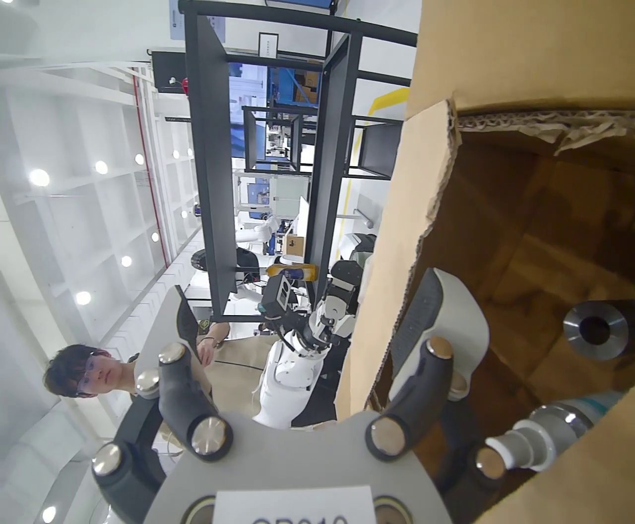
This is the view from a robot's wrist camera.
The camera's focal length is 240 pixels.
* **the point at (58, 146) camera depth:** 285.6 cm
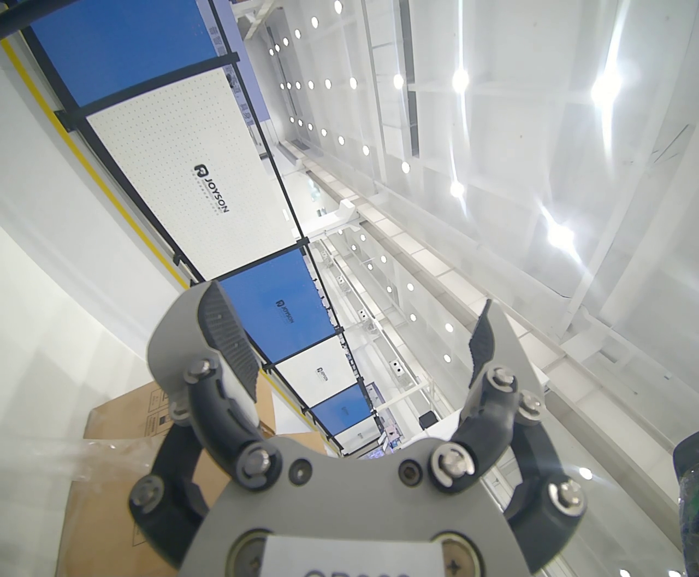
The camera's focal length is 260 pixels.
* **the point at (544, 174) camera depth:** 411.2 cm
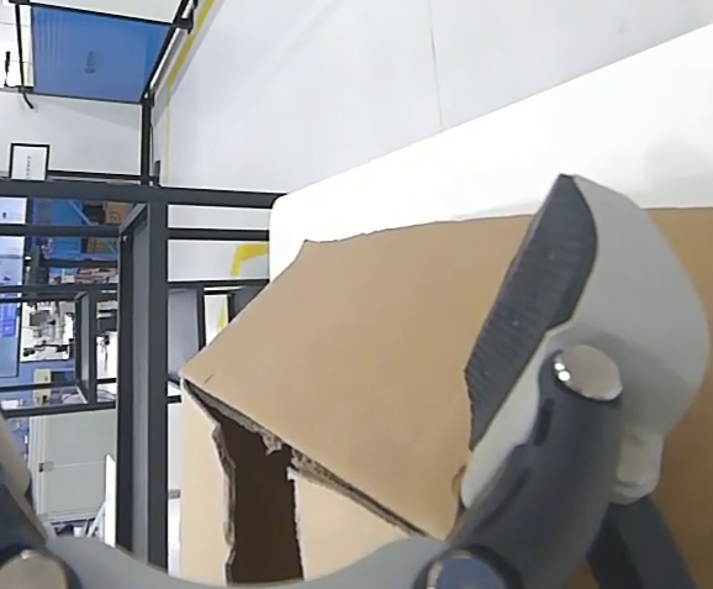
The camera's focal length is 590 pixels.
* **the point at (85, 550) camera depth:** 6.4 cm
